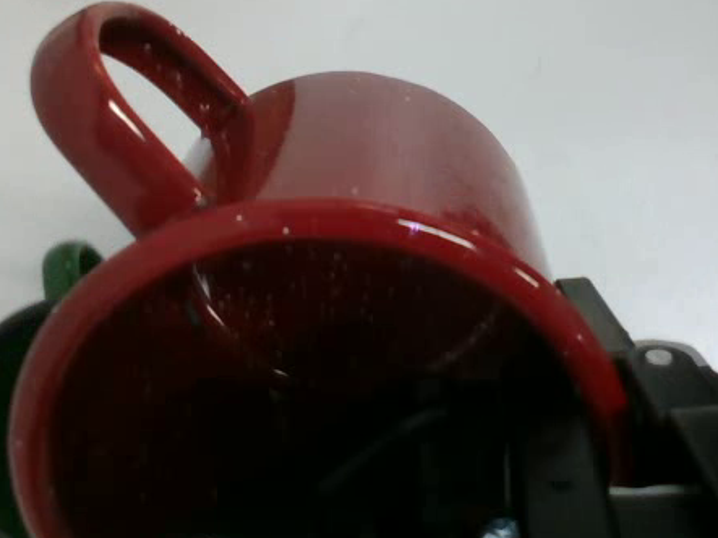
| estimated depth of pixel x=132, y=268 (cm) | 13.5 |
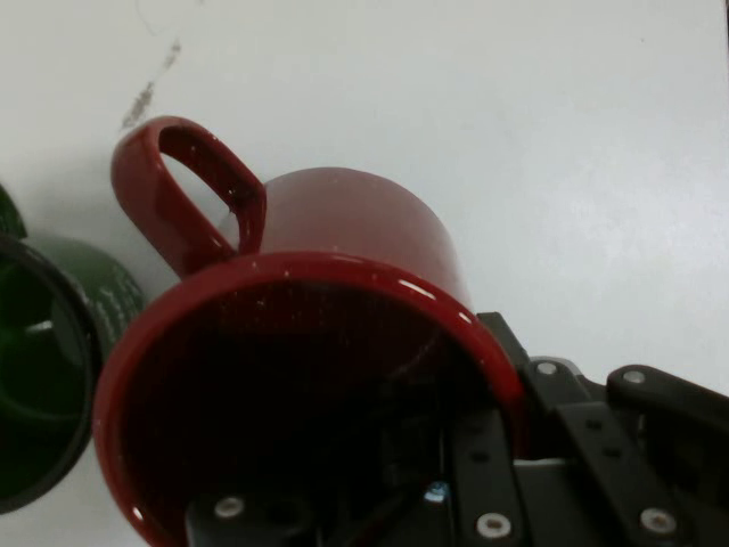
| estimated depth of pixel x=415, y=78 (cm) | 27.9 |
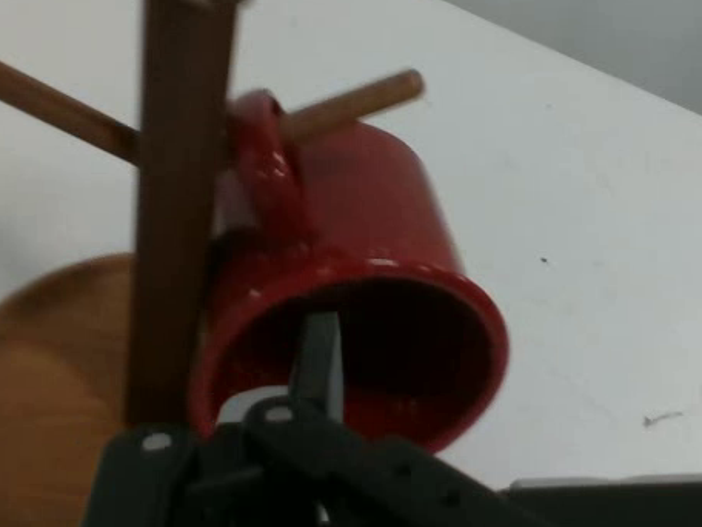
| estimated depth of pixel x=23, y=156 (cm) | 45.3 |
